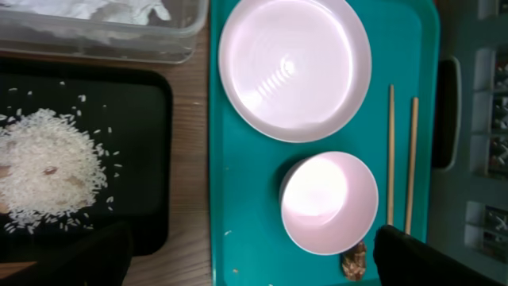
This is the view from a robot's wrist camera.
| gripper advance to level with the bowl at [329, 187] | 20.6 centimetres |
| Wrist-cam up/down from the tool axis toward the teal tray at [258, 259] | down |
| the teal tray at [258, 259] sideways distance from gripper | right: 0.5 centimetres |
| fingertip plane to the teal tray at [258, 259] | 15.8 centimetres |
| end effector approach offset of the black tray at [132, 91] | 20.4 centimetres |
| the bowl at [329, 187] left-right offset from the jaws | right: 9.7 centimetres |
